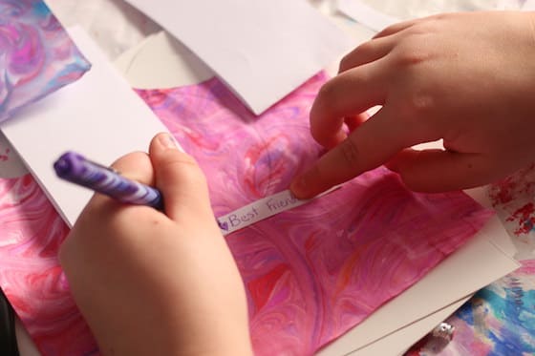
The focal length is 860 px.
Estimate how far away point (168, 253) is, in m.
0.540
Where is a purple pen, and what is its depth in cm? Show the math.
Pixel: (105, 180)
Edges: (55, 161), (162, 203)
Size in pixels = √((162 − 55)² + (203 − 161)²) = 115 px
Real size ≈ 6.5 cm
Depth = focal length × real size ÷ size in pixels = 860 × 6.5 ÷ 115 = 48.6 cm
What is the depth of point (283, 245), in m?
0.649
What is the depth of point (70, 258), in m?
0.575
